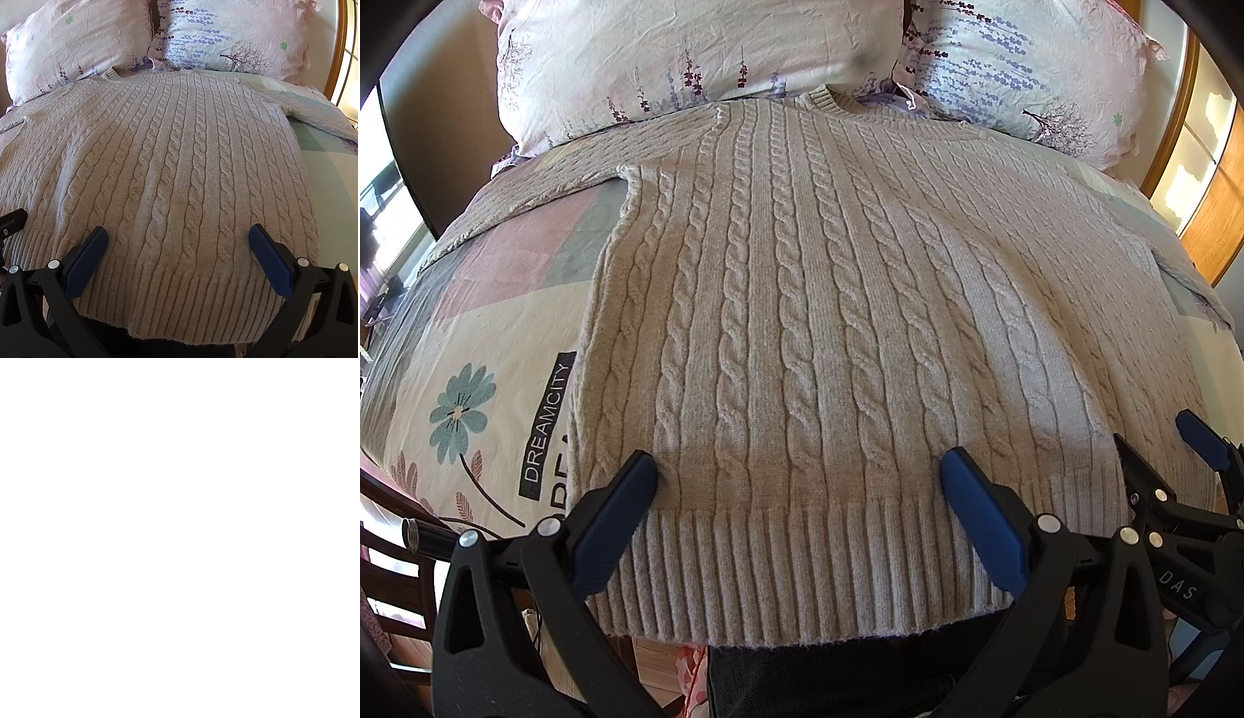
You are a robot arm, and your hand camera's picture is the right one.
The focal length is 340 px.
Question: depth from camera for the ribbed hem @ x=802, y=569
Answer: 3.4 in

Question: Quick one: the spot at pixel x=641, y=479 nearer the lens than the spot at pixel x=666, y=108? Yes or no?
Answer: yes

Question: What is the direct line distance between the sweater @ x=830, y=304 and the ribbed hem @ x=802, y=569?
Answer: 3.8 in

